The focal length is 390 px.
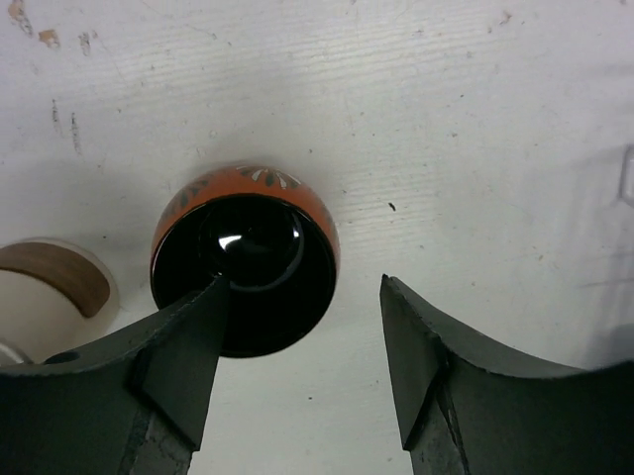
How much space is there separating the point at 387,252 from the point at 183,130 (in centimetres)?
12.5

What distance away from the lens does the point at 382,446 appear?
27.5cm

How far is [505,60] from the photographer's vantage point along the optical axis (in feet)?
0.63

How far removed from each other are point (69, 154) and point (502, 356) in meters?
0.20

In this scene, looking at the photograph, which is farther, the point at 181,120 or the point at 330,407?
the point at 330,407

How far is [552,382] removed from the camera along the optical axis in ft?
0.16

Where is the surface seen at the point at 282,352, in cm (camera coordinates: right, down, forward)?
(-2.5, 6.9, 23.7)

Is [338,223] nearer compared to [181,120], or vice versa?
[181,120]

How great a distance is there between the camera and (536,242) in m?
0.23

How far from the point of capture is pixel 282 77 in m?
0.18

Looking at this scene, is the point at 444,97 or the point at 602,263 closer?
the point at 444,97

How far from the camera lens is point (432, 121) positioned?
197 millimetres

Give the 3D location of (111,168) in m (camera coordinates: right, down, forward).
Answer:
(-0.103, -0.035, 0.187)

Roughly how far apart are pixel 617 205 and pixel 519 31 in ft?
0.40

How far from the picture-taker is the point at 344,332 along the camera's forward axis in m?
0.24

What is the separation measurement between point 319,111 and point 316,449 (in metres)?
0.23

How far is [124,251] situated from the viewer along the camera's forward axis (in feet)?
0.66
